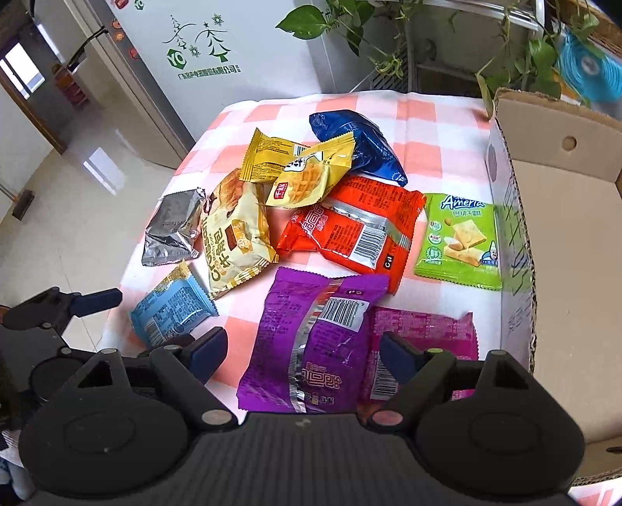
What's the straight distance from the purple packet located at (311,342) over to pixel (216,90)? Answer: 22.1 in
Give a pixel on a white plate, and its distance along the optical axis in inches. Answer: not in view
